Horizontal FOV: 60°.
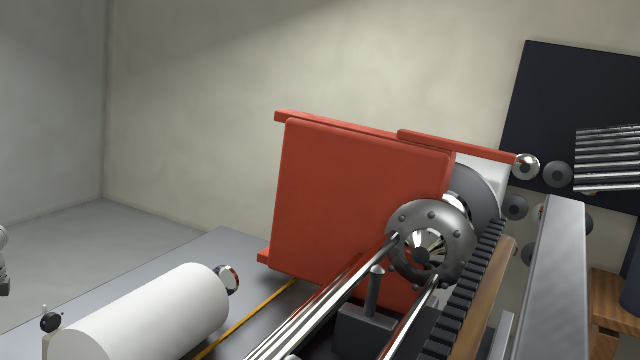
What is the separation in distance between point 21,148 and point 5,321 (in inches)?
59.26

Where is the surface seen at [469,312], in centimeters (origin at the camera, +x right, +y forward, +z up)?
(37.4, 139.9, -33.1)

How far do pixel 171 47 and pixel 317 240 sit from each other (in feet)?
9.050

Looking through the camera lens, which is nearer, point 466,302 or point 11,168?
point 466,302

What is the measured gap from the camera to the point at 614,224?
128.58 inches

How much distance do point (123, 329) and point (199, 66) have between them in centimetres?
309.9

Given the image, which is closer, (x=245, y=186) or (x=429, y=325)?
(x=429, y=325)

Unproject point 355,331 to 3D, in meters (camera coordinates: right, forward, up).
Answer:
(0.107, 1.689, -0.458)

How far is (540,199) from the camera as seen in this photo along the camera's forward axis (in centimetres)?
340.8

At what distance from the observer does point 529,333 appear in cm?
96.3

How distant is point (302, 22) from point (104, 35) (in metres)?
1.759

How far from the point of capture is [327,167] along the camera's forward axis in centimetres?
203.1

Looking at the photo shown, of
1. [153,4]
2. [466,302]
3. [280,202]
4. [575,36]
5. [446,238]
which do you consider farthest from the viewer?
[153,4]

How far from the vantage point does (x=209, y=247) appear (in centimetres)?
246.9

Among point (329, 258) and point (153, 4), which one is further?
point (153, 4)

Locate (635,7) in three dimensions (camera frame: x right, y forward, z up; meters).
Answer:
(1.692, 2.999, 0.925)

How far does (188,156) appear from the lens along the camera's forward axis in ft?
14.597

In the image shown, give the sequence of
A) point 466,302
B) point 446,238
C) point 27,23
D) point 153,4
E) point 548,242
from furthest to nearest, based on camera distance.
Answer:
point 153,4 > point 27,23 > point 446,238 > point 548,242 > point 466,302

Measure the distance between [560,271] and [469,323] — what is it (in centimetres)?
24.7

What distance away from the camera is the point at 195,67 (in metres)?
4.245

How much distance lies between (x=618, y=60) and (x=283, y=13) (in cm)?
210.2

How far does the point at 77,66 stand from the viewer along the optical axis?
4332 mm

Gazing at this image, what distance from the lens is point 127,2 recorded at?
4.380 meters
